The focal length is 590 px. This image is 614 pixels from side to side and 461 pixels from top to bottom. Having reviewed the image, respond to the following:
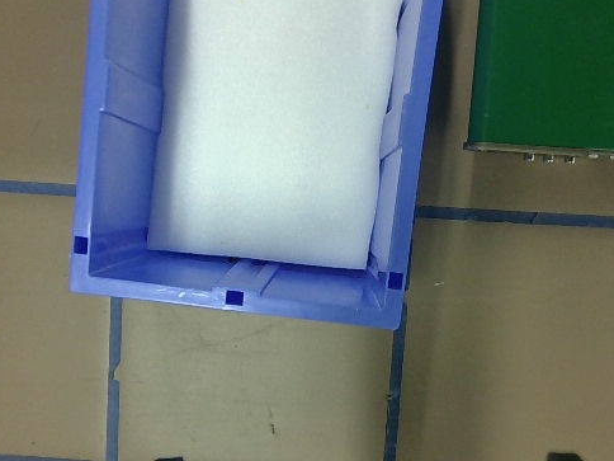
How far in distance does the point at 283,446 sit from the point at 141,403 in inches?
5.10

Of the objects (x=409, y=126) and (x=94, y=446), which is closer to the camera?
(x=409, y=126)

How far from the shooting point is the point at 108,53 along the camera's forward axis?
1.199 feet

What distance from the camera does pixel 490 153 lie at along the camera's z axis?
0.479m

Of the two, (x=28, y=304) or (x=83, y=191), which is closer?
(x=83, y=191)

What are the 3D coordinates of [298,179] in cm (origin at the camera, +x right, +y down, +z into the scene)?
(-0.6, -3.9, 45.7)

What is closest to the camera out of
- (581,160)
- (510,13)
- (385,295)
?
(385,295)

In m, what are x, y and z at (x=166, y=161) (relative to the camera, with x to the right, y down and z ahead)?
(-0.108, -0.053, 0.459)

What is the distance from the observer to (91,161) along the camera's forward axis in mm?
361

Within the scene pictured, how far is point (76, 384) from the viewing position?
510 mm

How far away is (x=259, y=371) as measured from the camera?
0.501 metres

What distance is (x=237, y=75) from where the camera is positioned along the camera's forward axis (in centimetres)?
45.3

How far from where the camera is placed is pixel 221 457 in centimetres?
50.9

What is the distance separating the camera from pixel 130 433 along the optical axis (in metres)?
0.511

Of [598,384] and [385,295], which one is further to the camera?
[598,384]

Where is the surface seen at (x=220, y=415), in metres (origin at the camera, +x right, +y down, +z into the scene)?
(-0.076, 0.161, 0.506)

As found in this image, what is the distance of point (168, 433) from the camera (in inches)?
20.05

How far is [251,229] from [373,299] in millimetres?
125

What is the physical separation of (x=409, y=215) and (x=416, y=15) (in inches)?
4.94

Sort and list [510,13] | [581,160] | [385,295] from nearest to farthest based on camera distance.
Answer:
[385,295], [510,13], [581,160]

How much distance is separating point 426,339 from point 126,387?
0.864 feet

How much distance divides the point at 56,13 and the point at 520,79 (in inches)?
14.45
